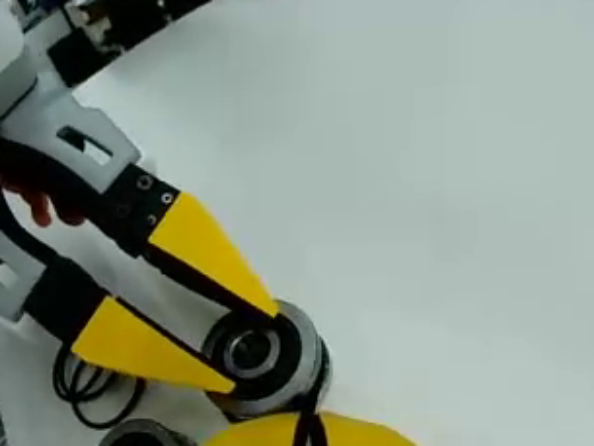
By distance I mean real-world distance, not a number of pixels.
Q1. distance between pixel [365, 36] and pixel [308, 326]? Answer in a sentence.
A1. I get 9.8 inches.

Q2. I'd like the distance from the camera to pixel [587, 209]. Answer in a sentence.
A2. The depth is 5.3 inches.

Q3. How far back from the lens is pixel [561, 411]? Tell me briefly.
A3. Approximately 3.7 inches.

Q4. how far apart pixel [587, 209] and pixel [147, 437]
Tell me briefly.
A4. Around 7.2 inches, point to point.

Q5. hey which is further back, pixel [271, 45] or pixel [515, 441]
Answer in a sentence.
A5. That would be pixel [271, 45].

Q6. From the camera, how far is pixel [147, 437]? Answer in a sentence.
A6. The camera is 4.5 inches from pixel [147, 437].

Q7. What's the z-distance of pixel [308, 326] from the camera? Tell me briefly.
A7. 5.0 inches.

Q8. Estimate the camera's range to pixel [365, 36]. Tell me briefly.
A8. 11.6 inches or so.

